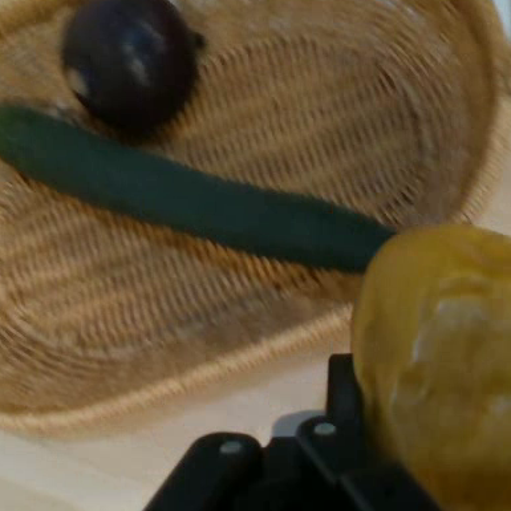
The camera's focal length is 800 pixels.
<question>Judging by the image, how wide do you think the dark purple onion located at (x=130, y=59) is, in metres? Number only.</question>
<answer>0.075</answer>
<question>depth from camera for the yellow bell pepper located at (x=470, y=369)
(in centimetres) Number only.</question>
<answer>14.9</answer>
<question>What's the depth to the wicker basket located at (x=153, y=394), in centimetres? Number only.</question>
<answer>37.0</answer>
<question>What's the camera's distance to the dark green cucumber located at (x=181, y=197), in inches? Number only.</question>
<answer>16.3</answer>
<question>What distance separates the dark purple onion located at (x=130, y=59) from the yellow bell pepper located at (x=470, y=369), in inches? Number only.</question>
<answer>13.0</answer>
